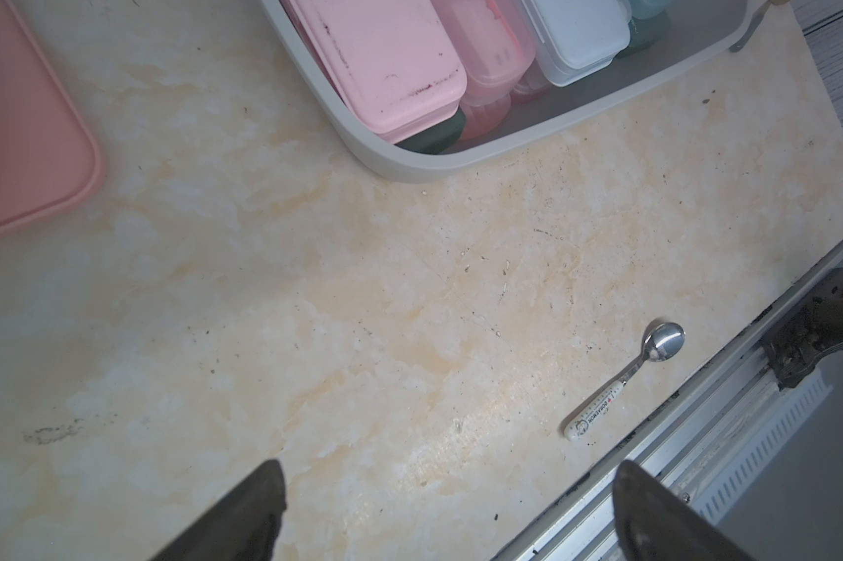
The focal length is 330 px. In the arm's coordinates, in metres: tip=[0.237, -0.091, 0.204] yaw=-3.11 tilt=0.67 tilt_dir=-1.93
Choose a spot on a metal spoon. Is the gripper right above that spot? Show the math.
Metal spoon: pixel (630, 378)
Where the gripper would land: (371, 376)
Gap right in the picture ≈ 0.269 m
Gap up in the picture ≈ -0.011 m
Picture right, in the arm's axes = (cos(yaw), sin(yaw)) = (cos(-3.11), sin(-3.11)) = (-1.000, -0.032)
Picture up, in the arm's axes = (-sin(yaw), cos(yaw)) = (0.032, -1.000)
Move = gap right × picture right + gap up × picture up = 0.269 × (-1.000, -0.032) + (-0.011) × (0.032, -1.000) = (-0.269, 0.002) m
New position = tip + move = (0.237, -0.091) + (-0.269, 0.002) = (-0.032, -0.089) m
Length of the move = √((-0.269)² + 0.002²) = 0.269 m
Lined up (within 0.02 m)? 0.269 ≥ 0.02, so no
